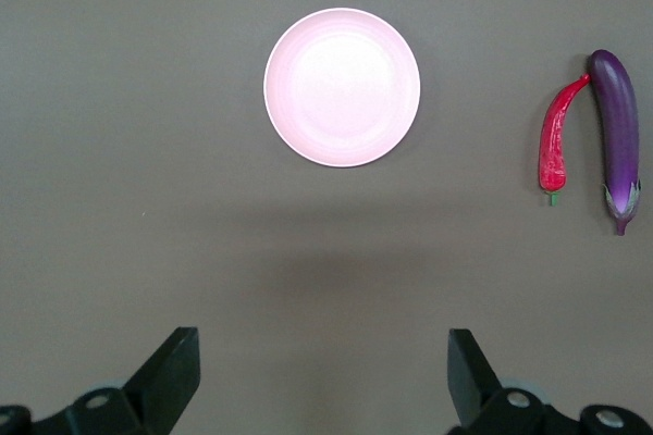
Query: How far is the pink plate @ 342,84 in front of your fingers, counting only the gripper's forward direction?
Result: ~398 millimetres
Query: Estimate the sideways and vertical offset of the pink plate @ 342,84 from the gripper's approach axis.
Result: left by 3 millimetres, up by 150 millimetres
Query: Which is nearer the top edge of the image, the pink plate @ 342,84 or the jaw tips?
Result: the pink plate @ 342,84
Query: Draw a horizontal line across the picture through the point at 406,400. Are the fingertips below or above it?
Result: above
